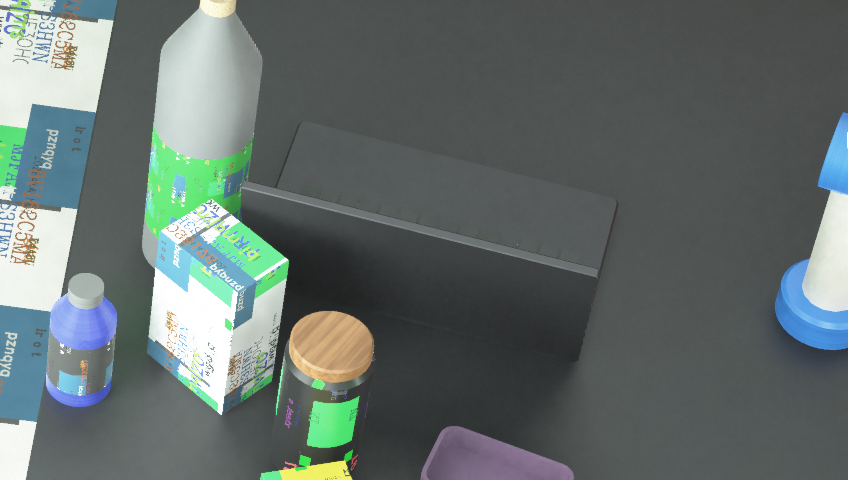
How far apart, point to point, are point [435, 38] and the bottle near [202, 119]? [m]

0.47m

please estimate depth for point [221, 429]
[m]

2.86m

So how far is the jar near [323, 392] from the box near [216, 306]? [m]

0.13m

What's farther from the viewpoint: the jar near [323, 392] or point [602, 94]?

point [602, 94]

how far away is the bottle near [202, 119] from the camera in this shot
[m]

2.84m

what is distance of point [584, 310] to the camera
[m]

2.86m

